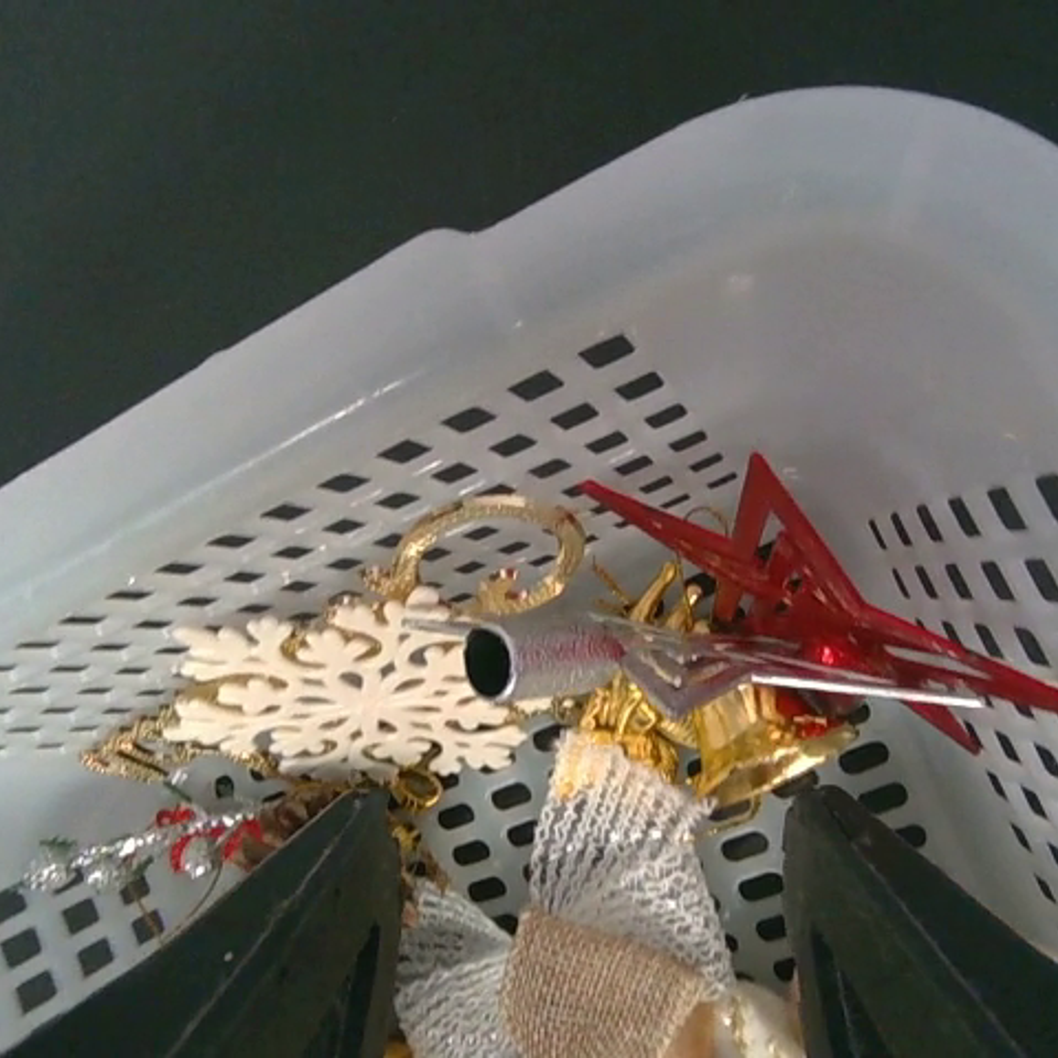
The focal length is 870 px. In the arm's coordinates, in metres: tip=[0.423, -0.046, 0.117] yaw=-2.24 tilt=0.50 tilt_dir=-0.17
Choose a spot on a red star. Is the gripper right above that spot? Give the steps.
Red star: pixel (805, 605)
Where the gripper would land: (690, 697)
Error right in the picture ≈ 0.022 m
Error up in the picture ≈ 0.020 m
Picture right, in the arm's axes = (cos(yaw), sin(yaw)) = (cos(-2.24), sin(-2.24)) = (-0.620, -0.784)
Picture up, in the arm's axes = (-sin(yaw), cos(yaw)) = (0.784, -0.620)
Move = error right × picture right + error up × picture up = 0.022 × (-0.620, -0.784) + 0.020 × (0.784, -0.620) = (0.002, -0.030) m
Goal = tip + move = (0.423, -0.046) + (0.002, -0.030) = (0.425, -0.076) m
Length of the move = √(0.002² + (-0.030)²) = 0.030 m
Lined up (within 0.02 m)? 0.030 ≥ 0.02, so no
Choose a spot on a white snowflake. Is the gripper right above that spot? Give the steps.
White snowflake: pixel (364, 693)
Where the gripper would land: (690, 697)
Error right in the picture ≈ -0.064 m
Error up in the picture ≈ 0.000 m
Picture right, in the arm's axes = (cos(yaw), sin(yaw)) = (cos(-2.24), sin(-2.24)) = (-0.620, -0.784)
Picture up, in the arm's axes = (-sin(yaw), cos(yaw)) = (0.784, -0.620)
Move = error right × picture right + error up × picture up = -0.064 × (-0.620, -0.784) + 0.000 × (0.784, -0.620) = (0.040, 0.050) m
Goal = tip + move = (0.423, -0.046) + (0.040, 0.050) = (0.463, 0.004) m
Length of the move = √(0.040² + 0.050²) = 0.064 m
Lined up (within 0.02 m)? 0.064 ≥ 0.02, so no
